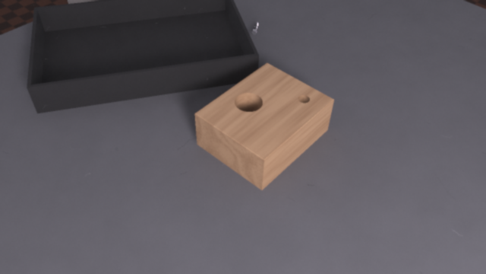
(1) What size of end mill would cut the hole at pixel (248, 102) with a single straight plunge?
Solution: 3 cm.
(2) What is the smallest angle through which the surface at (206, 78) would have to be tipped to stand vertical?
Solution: 0 degrees.
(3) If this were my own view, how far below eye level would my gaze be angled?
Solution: 46 degrees.
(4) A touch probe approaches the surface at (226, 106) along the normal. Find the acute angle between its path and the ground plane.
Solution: 90 degrees.
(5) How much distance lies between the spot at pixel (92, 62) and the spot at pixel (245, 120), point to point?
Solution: 22 cm.
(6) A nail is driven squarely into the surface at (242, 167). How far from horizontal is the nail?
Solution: 0 degrees.
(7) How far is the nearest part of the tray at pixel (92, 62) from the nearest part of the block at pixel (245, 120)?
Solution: 2 cm.
